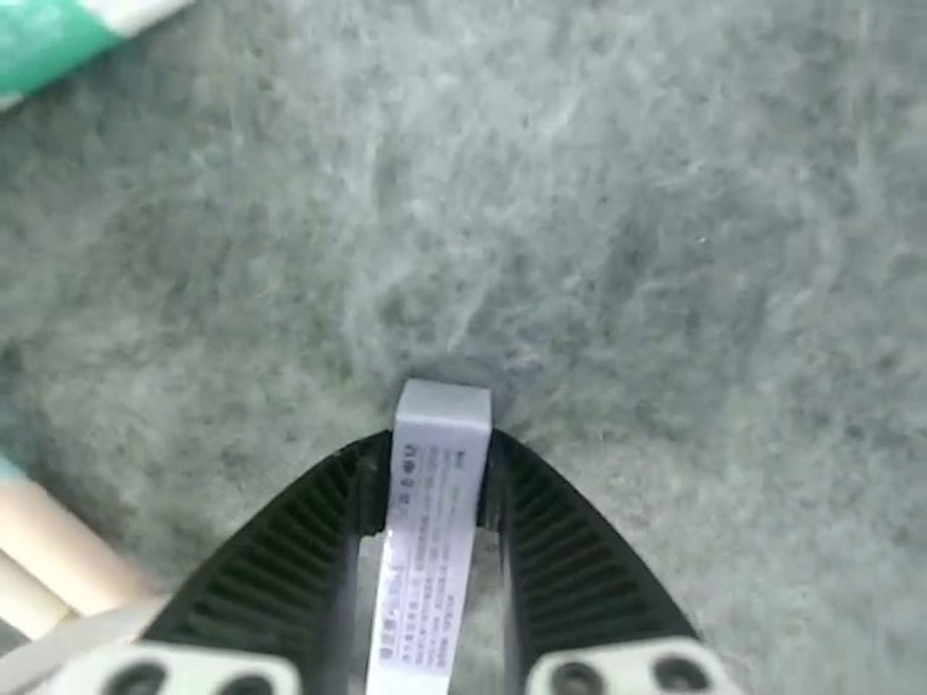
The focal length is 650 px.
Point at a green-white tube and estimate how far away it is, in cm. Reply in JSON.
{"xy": [65, 38], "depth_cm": 9.1}
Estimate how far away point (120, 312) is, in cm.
11.9
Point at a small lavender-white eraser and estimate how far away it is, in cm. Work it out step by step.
Location: (435, 501)
Edge pixels: (385, 536), (471, 548)
Span in the image = √((471 - 385)² + (548 - 536)²) = 87 px
Real span ≈ 1.6 cm
Distance from the camera = focal length × real span / span in the image = 650 × 1.6 / 87 = 12.0 cm
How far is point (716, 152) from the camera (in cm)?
10.7
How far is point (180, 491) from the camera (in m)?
0.132
